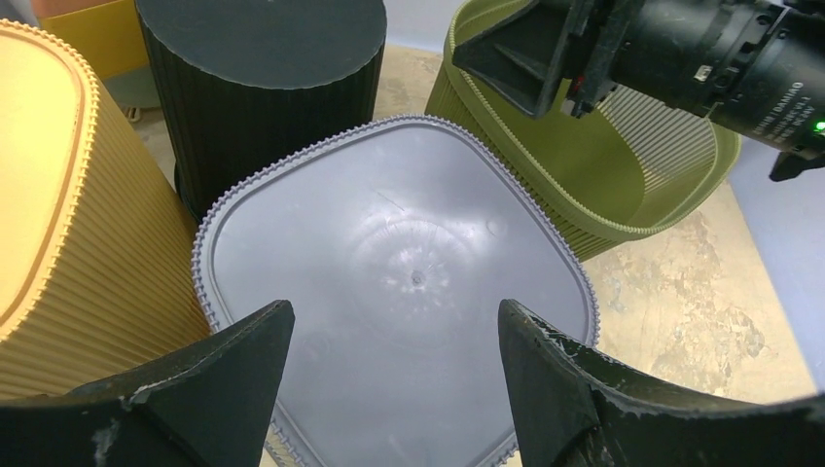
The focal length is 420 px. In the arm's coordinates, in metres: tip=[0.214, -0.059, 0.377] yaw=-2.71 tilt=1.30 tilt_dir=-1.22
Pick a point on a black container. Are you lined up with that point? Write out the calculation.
Black container: pixel (268, 63)
Where the gripper would land, going straight down: (363, 346)
Offset right in the picture ≈ -0.076 m
Offset up in the picture ≈ 0.195 m
Picture right, in the arm's axes = (cos(yaw), sin(yaw)) = (cos(-2.71), sin(-2.71)) = (-0.908, -0.418)
Picture up, in the arm's axes = (-sin(yaw), cos(yaw)) = (0.418, -0.908)
Move = offset right × picture right + offset up × picture up = -0.076 × (-0.908, -0.418) + 0.195 × (0.418, -0.908) = (0.151, -0.145) m
New position = tip + move = (0.214, -0.059) + (0.151, -0.145) = (0.365, -0.204) m
Length of the move = √(0.151² + (-0.145)²) = 0.209 m
Lined up (within 0.02 m)? 0.209 ≥ 0.02, so no
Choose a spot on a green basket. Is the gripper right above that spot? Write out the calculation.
Green basket: pixel (620, 169)
Where the gripper would land, going straight down: (363, 346)
Offset right in the picture ≈ 0.289 m
Offset up in the picture ≈ 0.225 m
Picture right, in the arm's axes = (cos(yaw), sin(yaw)) = (cos(-2.71), sin(-2.71)) = (-0.908, -0.418)
Picture up, in the arm's axes = (-sin(yaw), cos(yaw)) = (0.418, -0.908)
Move = offset right × picture right + offset up × picture up = 0.289 × (-0.908, -0.418) + 0.225 × (0.418, -0.908) = (-0.168, -0.325) m
New position = tip + move = (0.214, -0.059) + (-0.168, -0.325) = (0.046, -0.384) m
Length of the move = √((-0.168)² + (-0.325)²) = 0.366 m
Lined up (within 0.02 m)? 0.366 ≥ 0.02, so no
